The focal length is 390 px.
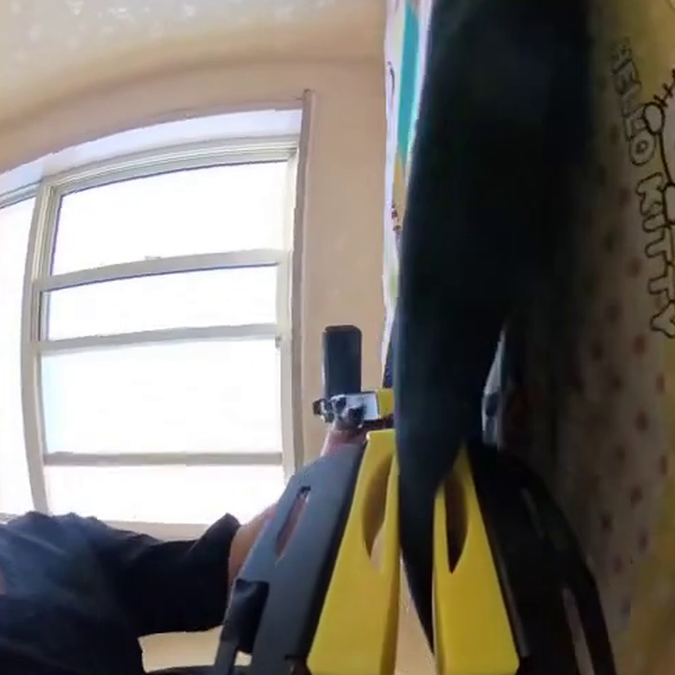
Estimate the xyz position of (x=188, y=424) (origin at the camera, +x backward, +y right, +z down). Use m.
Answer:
(-1.679, -0.684, 0.358)

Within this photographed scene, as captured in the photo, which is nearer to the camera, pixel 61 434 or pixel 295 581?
pixel 295 581

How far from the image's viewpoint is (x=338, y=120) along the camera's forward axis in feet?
5.157

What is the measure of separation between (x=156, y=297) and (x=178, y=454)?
0.714 meters

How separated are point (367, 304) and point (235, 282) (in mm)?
618

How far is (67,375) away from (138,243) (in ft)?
2.326

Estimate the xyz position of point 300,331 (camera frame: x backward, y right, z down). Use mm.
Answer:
(-1529, -143, -26)

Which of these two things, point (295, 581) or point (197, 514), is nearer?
point (295, 581)

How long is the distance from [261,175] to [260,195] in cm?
10.2

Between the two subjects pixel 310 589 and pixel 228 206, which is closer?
pixel 310 589

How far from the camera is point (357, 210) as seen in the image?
153.8cm

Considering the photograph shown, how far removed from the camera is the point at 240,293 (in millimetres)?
1728

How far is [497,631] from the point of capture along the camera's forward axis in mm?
50

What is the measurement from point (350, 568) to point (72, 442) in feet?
6.994

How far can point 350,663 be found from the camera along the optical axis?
1.93 inches

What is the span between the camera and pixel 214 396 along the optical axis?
1688mm

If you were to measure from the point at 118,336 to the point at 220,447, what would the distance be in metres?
0.707

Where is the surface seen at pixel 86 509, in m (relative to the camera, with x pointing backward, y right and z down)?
(-1.628, -1.302, 0.752)

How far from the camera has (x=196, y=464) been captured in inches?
65.06

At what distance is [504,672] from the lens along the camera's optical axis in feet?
0.139

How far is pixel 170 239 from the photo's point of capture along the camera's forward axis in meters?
1.766
